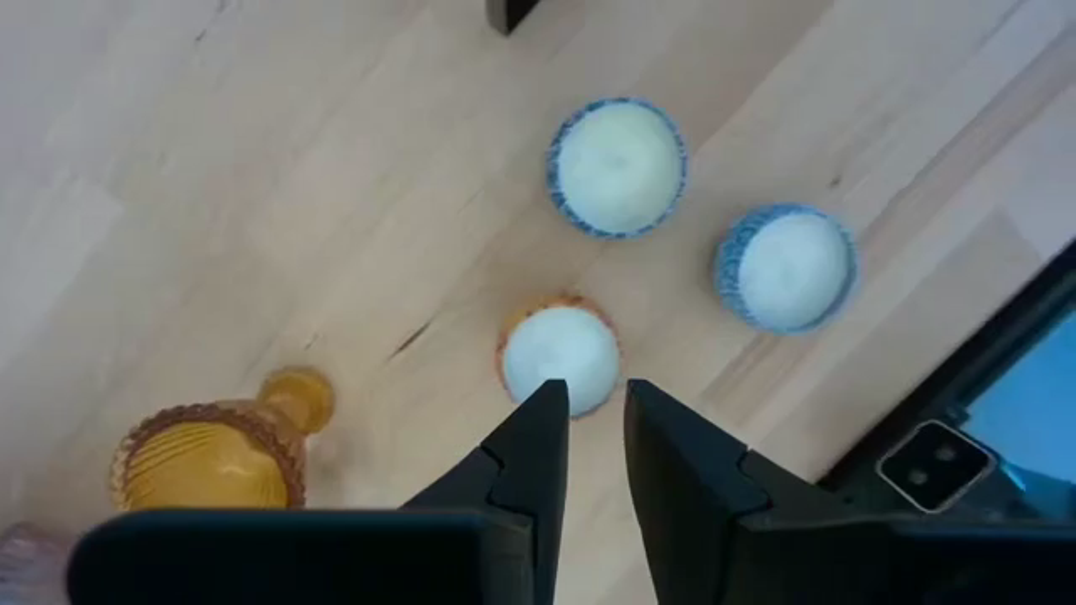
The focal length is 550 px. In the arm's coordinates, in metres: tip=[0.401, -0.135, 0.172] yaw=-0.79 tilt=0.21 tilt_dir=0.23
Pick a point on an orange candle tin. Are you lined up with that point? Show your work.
Orange candle tin: pixel (560, 352)
Where the gripper would land: (526, 288)
Gap right in the image ≈ 0.012 m
Gap up in the image ≈ -0.025 m
Image right, in the arm's axes = (cos(yaw), sin(yaw)) = (cos(-0.79), sin(-0.79)) = (0.704, -0.710)
Image up, in the arm's axes = (-sin(yaw), cos(yaw)) = (0.710, 0.704)
Move = gap right × image right + gap up × image up = 0.012 × (0.704, -0.710) + (-0.025) × (0.710, 0.704) = (-0.009, -0.026) m
New position = tip + move = (0.401, -0.135) + (-0.009, -0.026) = (0.392, -0.161) m
Distance to move = √((-0.009)² + (-0.026)²) = 0.028 m
Lined up (within 0.02 m)? 0.028 ≥ 0.02, so no
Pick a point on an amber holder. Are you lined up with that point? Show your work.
Amber holder: pixel (212, 454)
Where the gripper would land: (526, 288)
Gap right in the image ≈ -0.121 m
Gap up in the image ≈ -0.047 m
Image right, in the arm's axes = (cos(yaw), sin(yaw)) = (cos(-0.79), sin(-0.79)) = (0.704, -0.710)
Image up, in the arm's axes = (-sin(yaw), cos(yaw)) = (0.710, 0.704)
Move = gap right × image right + gap up × image up = -0.121 × (0.704, -0.710) + (-0.047) × (0.710, 0.704) = (-0.119, 0.053) m
New position = tip + move = (0.401, -0.135) + (-0.119, 0.053) = (0.282, -0.082) m
Distance to move = √((-0.119)² + 0.053²) = 0.130 m
Lined up (within 0.02 m)? 0.130 ≥ 0.02, so no
